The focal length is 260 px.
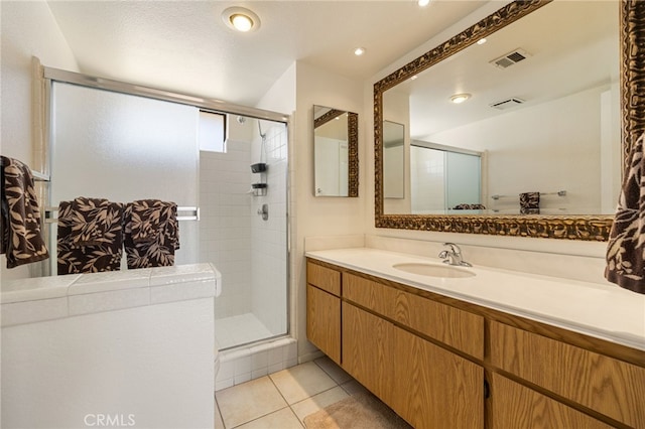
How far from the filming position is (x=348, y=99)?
2186mm

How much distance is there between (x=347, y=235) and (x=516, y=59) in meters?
1.51

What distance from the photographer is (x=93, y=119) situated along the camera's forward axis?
160 cm

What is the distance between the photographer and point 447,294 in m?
1.00

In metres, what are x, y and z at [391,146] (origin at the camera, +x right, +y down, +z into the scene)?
(0.54, -0.53, 2.01)

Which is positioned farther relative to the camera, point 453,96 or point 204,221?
point 204,221

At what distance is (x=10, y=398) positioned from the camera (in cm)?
59

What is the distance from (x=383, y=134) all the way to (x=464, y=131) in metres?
0.63

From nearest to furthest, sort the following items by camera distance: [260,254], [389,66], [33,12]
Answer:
1. [33,12]
2. [389,66]
3. [260,254]

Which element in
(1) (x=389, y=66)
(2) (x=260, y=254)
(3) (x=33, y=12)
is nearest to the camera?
(3) (x=33, y=12)

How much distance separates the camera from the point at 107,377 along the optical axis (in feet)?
2.14

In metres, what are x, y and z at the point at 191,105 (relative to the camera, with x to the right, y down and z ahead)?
(-0.89, -0.74, 1.75)

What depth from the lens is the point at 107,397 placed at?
0.65 meters

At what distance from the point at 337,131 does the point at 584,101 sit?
143 centimetres

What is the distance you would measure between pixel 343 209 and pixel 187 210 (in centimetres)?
118

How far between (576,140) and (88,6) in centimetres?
252

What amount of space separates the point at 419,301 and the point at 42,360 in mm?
1187

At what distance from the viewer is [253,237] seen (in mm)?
2766

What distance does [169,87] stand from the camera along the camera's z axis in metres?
2.28

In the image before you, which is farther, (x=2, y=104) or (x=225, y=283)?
(x=225, y=283)

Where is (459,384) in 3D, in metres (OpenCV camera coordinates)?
(0.51, 0.63, 0.95)

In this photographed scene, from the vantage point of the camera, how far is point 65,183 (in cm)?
151

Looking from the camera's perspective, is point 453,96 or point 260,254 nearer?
point 453,96
